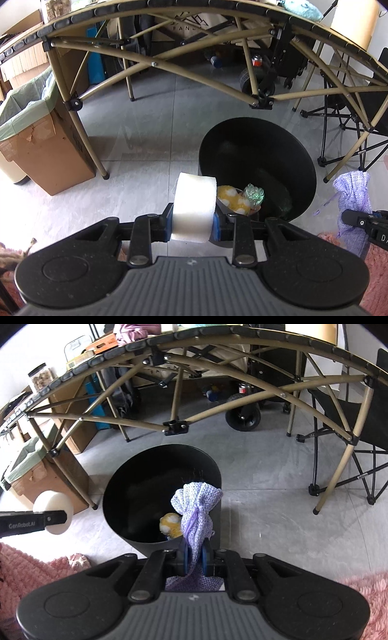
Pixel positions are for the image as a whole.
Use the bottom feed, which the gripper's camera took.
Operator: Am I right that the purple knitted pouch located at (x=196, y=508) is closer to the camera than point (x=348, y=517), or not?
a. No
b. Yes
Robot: b
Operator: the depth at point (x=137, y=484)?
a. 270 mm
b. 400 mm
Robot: b
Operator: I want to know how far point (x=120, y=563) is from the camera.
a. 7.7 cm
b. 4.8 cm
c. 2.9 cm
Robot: a
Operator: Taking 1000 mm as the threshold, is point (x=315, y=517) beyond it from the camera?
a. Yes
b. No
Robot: b
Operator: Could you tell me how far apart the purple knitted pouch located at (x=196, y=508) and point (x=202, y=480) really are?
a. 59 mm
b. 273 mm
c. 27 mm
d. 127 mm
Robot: b
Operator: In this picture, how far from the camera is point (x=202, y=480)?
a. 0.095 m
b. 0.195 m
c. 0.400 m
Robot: c
